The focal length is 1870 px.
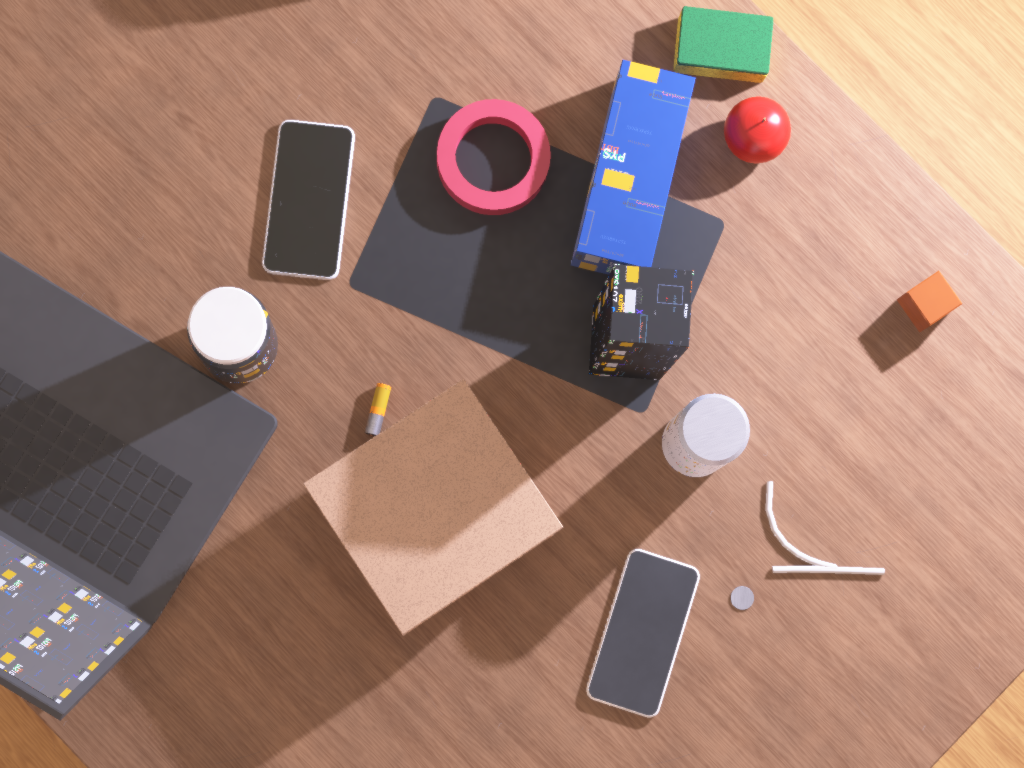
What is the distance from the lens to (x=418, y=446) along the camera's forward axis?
1.72m

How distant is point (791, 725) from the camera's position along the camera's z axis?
1788 mm

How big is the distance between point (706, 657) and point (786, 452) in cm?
21.4

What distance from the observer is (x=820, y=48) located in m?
2.79

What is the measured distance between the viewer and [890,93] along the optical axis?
2787 millimetres

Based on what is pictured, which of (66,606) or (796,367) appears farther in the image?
(796,367)

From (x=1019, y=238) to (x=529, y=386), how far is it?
3.987 feet

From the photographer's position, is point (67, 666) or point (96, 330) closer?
point (67, 666)

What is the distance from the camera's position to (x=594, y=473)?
181.3 cm

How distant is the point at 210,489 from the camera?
1780mm

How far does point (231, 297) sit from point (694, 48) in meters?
0.52

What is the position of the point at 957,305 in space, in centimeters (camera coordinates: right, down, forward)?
(43.3, -7.6, 181.4)

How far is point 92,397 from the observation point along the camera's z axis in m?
1.79

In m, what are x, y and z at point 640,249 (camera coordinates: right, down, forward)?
(0.122, -0.128, 1.779)

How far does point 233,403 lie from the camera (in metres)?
1.79

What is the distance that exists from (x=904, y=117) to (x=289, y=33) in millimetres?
1226

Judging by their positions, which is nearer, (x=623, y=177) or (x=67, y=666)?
(x=67, y=666)

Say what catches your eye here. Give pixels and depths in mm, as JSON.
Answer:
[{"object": "box", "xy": [433, 506], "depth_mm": 1710}]
